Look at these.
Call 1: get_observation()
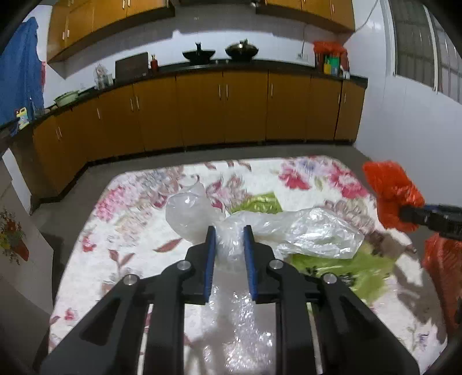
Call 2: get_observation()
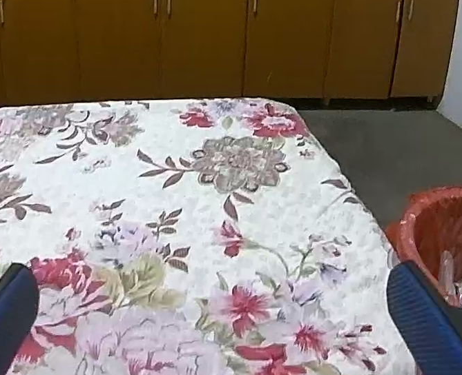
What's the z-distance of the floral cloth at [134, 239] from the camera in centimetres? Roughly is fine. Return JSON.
{"estimate_cm": 41}
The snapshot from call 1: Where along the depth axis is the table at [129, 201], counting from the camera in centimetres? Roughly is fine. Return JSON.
{"estimate_cm": 28}
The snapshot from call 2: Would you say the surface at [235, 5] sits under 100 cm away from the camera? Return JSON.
{"estimate": false}
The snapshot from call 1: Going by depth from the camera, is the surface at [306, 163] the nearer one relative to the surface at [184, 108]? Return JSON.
{"estimate": true}
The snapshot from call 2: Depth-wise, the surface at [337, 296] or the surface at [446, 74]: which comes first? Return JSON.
{"estimate": "surface at [337, 296]"}
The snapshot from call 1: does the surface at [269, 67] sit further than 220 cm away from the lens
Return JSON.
{"estimate": false}
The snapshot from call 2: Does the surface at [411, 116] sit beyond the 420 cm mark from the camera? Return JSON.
{"estimate": false}
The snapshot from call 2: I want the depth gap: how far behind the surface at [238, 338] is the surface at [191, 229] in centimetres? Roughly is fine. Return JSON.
{"estimate_cm": 12}
